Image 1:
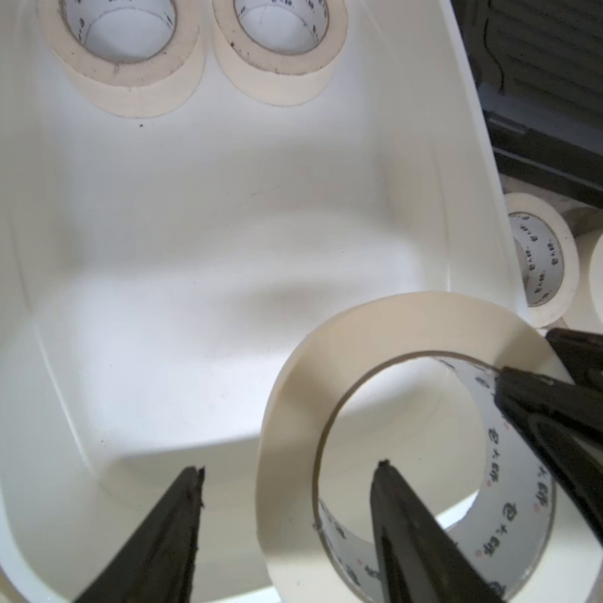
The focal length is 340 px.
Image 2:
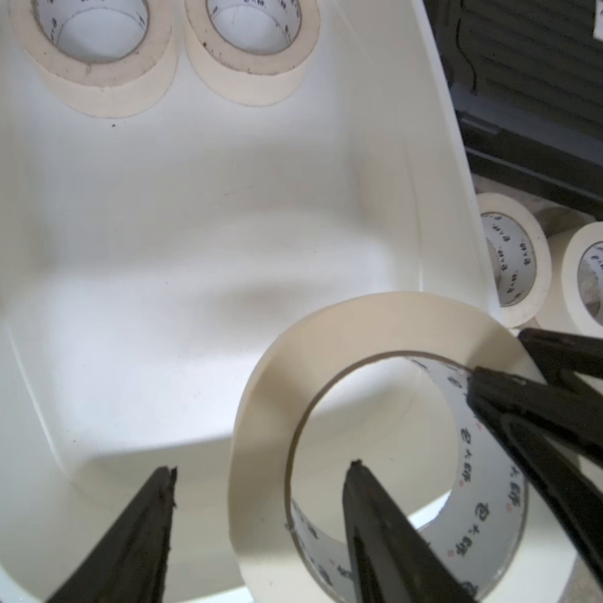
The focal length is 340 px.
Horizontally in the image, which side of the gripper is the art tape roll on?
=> right
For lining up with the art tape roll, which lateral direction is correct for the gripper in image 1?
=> right
